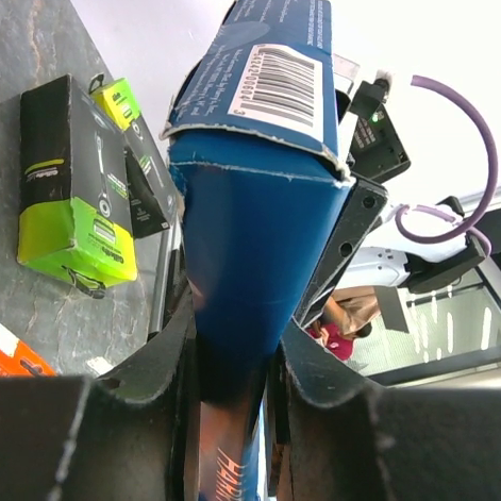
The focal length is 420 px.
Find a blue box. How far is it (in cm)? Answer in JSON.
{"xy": [262, 181], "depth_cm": 6.3}
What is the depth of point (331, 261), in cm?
26.4
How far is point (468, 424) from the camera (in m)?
0.031
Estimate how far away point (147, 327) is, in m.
0.514
